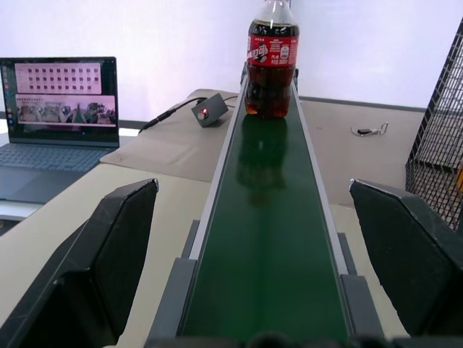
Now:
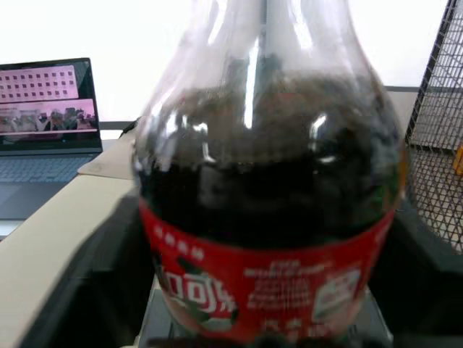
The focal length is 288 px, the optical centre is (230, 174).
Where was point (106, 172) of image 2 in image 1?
[126, 163]
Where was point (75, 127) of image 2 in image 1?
[95, 122]
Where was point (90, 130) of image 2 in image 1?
[109, 125]
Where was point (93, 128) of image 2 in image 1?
[112, 124]
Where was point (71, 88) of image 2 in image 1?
[96, 84]
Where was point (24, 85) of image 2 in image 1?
[51, 78]
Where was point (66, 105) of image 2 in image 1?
[89, 100]
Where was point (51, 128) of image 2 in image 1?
[73, 121]
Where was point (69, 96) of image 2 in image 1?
[92, 92]
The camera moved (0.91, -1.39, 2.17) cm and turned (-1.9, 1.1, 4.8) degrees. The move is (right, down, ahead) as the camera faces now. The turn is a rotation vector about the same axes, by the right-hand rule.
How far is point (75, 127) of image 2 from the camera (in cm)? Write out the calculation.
Match in image 1: (95, 122)
Lens distortion: small
Without the rotation = (95, 122) rotated by (1.9, -1.1, -4.8) degrees = (83, 123)
Disparity in x = 83 - 75 = 8 px, too small to triangulate
Estimated depth: about 71.8 cm
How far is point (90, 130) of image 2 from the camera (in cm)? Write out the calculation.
Match in image 1: (109, 125)
Lens distortion: small
Without the rotation = (109, 125) rotated by (1.9, -1.1, -4.8) degrees = (98, 125)
Disparity in x = 98 - 90 = 8 px, too small to triangulate
Estimated depth: about 71.9 cm
